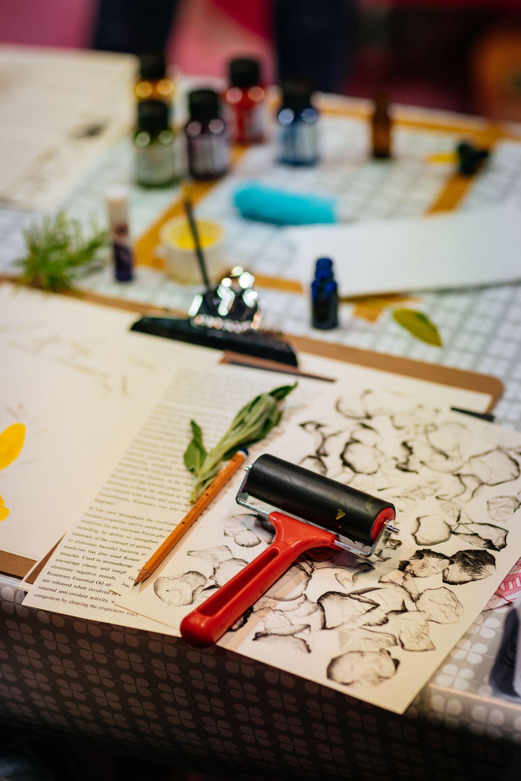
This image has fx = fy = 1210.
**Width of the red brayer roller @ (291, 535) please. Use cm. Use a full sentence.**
The red brayer roller @ (291, 535) is approximately 9.5 cm in width.

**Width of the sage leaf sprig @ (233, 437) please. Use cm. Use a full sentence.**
The sage leaf sprig @ (233, 437) is approximately 4.0 cm in width.

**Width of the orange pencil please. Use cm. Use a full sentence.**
The orange pencil is approximately 0.7 cm in width.

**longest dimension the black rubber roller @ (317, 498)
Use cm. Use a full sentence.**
From one end to the other, the black rubber roller @ (317, 498) is roughly 9.1 cm.

